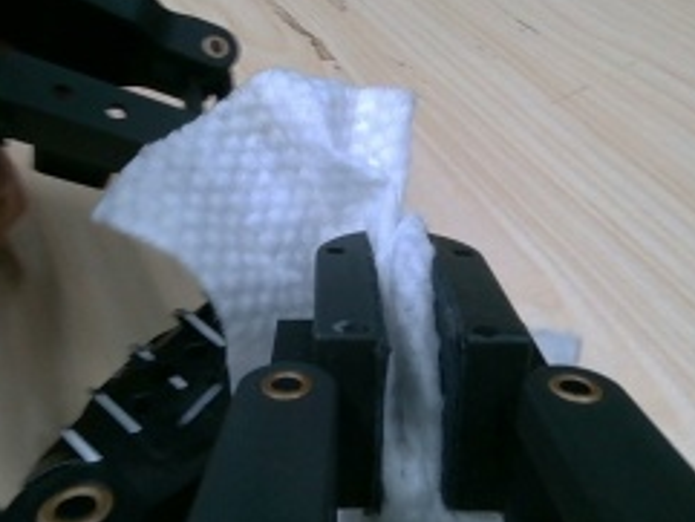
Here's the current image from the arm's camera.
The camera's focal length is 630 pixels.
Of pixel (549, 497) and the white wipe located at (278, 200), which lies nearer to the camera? pixel (549, 497)
